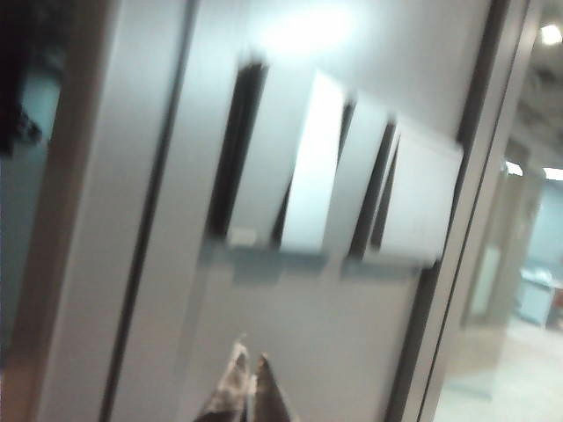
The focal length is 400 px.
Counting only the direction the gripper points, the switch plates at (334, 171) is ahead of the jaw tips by 127 millimetres.
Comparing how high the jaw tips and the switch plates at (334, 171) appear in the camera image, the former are lower.
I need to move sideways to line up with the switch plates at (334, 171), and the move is 32 millimetres right.
